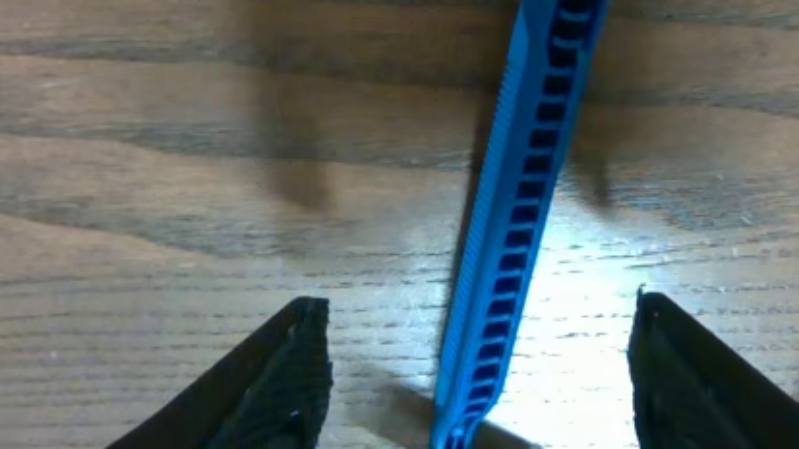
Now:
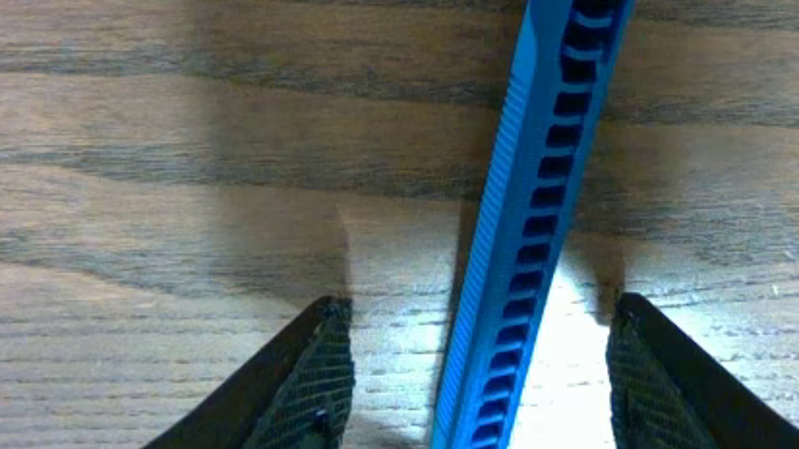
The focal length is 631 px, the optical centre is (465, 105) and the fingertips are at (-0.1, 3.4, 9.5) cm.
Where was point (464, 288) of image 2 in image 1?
[467, 246]
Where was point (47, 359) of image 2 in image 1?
[99, 313]
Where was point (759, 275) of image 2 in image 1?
[720, 239]
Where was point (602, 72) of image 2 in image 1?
[583, 59]
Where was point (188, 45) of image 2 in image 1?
[233, 37]
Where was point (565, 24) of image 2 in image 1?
[551, 18]
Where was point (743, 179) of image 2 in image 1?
[705, 153]
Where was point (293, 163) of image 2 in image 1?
[320, 139]
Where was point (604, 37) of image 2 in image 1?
[584, 29]
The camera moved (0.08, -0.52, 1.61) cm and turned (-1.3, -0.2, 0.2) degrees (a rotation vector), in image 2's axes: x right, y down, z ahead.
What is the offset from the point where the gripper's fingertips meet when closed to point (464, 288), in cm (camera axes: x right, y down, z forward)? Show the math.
Same point in image 1: (467, 246)
Lens distortion: small
Without the rotation = (467, 246) rotated by (1.3, 0.2, -0.2) degrees = (470, 231)
Shift in y = 231 - 288 = -57 px
Pixels from centre = 231 - 105 = 126 px
Depth = (focal length * move down - pixels from centre * move ahead) / shift = (631 * (-0.52) - 126 * 1.61) / (-57) = (-328.12 - 202.86) / (-57) = -530.98 / (-57) = 9.3 cm
Right of the camera = (x - centre x) * depth / focal length = (464 - 465) * 9.3 / 631 = 0.0 cm
Down from the camera = (y - centre y) * depth / focal length = (288 - 105) * 9.3 / 631 = 2.7 cm
Offset = (right, down, depth) - fingertips = (0.0, 2.7, 9.3) - (-0.1, 3.4, 9.5) = (0.1, -0.7, -0.2) cm
Would closing now pinch that exact spot? yes
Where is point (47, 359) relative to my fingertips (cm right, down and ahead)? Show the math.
Same point in image 1: (99, 313)
Lens distortion: small
Without the rotation = (99, 313) rotated by (1.3, 0.2, -0.2) degrees = (105, 298)
Shift in y = 298 - 359 = -61 px
Pixels from centre = 298 - 105 = 193 px
Depth = (focal length * move down - pixels from centre * move ahead) / shift = (631 * (-0.52) - 193 * 1.61) / (-61) = (-328.12 - 310.73) / (-61) = -638.85 / (-61) = 10.5 cm
Right of the camera ≈ -7.1 cm
Down from the camera ≈ 4.3 cm
Offset = (right, down, depth) - fingertips = (-7.1, 4.3, 10.5) - (-0.1, 3.4, 9.5) = (-7.0, 0.9, 1.0) cm
Would closing now pinch that exact spot? no
